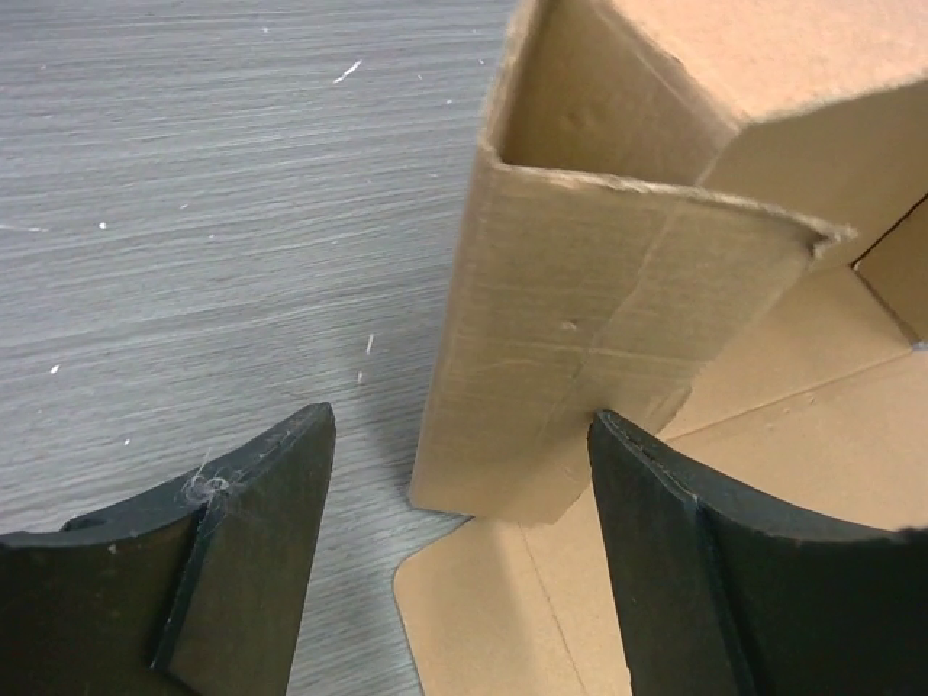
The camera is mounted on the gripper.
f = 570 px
From the fingertips, the distance to the box near (x=798, y=97) comes to 0.10 m.
Relative to the end effector, the cardboard near (x=603, y=283) falls on the right.
